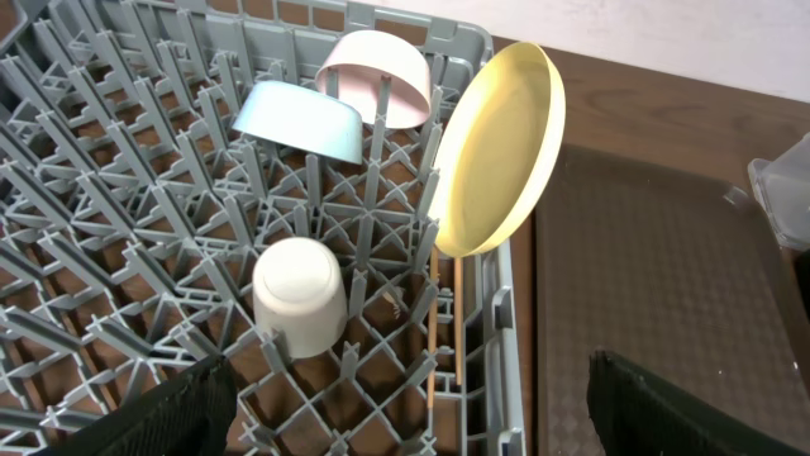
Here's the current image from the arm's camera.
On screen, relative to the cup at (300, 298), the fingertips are lower.
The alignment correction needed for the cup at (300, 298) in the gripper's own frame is 69 millimetres to the left and 84 millimetres down.
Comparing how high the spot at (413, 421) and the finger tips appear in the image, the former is lower.
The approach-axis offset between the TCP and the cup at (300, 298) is 146 millimetres.
